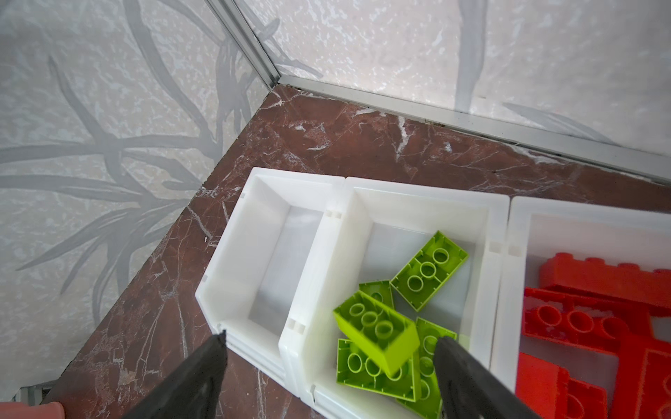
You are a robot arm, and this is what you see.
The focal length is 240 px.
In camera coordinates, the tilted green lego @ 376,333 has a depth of 16.3 cm.
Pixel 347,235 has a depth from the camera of 21.0 cm.
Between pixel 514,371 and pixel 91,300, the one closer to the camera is pixel 514,371.
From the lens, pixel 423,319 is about 20.0 cm away.
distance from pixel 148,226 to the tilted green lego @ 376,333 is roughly 50.3 cm
